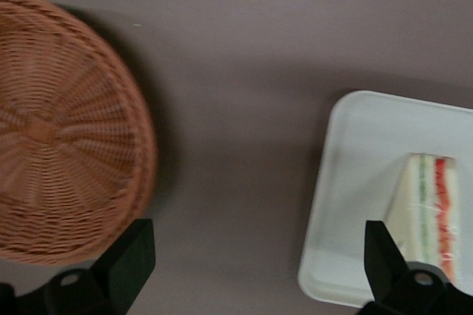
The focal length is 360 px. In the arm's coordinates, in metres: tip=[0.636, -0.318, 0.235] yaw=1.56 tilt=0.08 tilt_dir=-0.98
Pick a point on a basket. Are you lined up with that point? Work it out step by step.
Basket: pixel (74, 151)
Where the gripper would land: (291, 112)
Error right in the picture ≈ -0.244 m
Error up in the picture ≈ -0.042 m
Picture right, in the arm's axes = (cos(yaw), sin(yaw)) = (cos(1.56), sin(1.56)) = (0.011, 1.000)
Picture up, in the arm's axes = (-sin(yaw), cos(yaw)) = (-1.000, 0.011)
Move = error right × picture right + error up × picture up = -0.244 × (0.011, 1.000) + (-0.042) × (-1.000, 0.011) = (0.039, -0.244) m
Goal = tip + move = (0.636, -0.318) + (0.039, -0.244) = (0.675, -0.562) m
Distance to move = √(0.039² + (-0.244)²) = 0.247 m
Lined up (within 0.02 m)? 0.247 ≥ 0.02, so no
